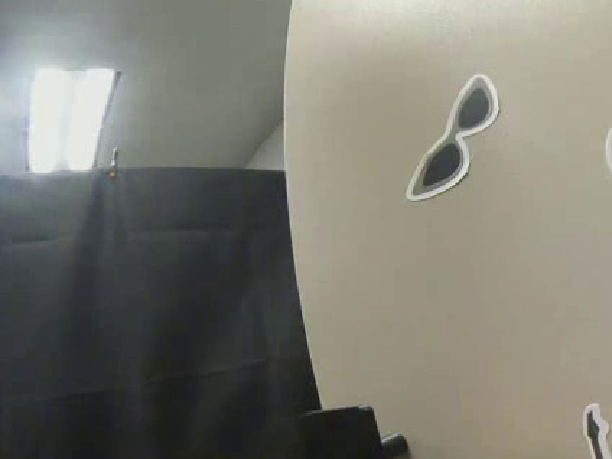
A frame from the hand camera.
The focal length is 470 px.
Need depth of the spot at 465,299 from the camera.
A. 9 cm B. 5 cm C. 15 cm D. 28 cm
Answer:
C.
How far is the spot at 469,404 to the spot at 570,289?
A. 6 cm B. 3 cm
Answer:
A.
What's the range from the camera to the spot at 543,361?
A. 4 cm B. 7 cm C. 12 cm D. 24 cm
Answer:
C.
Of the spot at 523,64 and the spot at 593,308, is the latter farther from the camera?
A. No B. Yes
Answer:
A.
